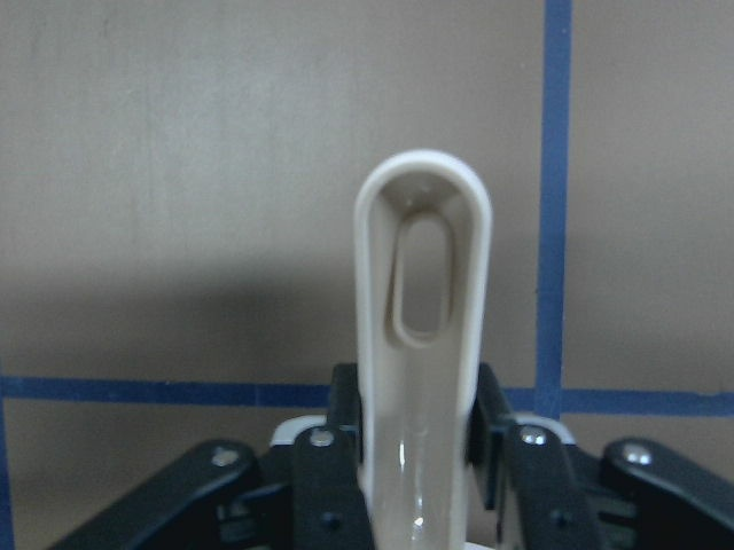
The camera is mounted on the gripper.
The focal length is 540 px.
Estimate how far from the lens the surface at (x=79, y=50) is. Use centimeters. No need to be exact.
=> Roughly 22 cm
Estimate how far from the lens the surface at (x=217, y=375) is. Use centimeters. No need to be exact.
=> Roughly 23 cm
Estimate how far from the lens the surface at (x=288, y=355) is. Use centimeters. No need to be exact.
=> Roughly 22 cm
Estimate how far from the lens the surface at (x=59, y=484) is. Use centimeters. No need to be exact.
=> Roughly 24 cm
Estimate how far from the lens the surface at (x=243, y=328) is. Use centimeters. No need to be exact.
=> Roughly 22 cm
